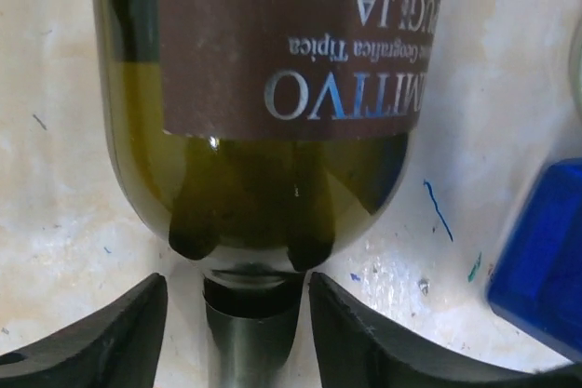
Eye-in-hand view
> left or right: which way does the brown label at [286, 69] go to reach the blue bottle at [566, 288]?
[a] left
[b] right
[b] right
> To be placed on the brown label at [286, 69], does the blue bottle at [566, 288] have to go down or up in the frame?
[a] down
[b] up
[b] up
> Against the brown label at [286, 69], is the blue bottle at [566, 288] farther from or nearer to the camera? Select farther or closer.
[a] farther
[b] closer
[a] farther
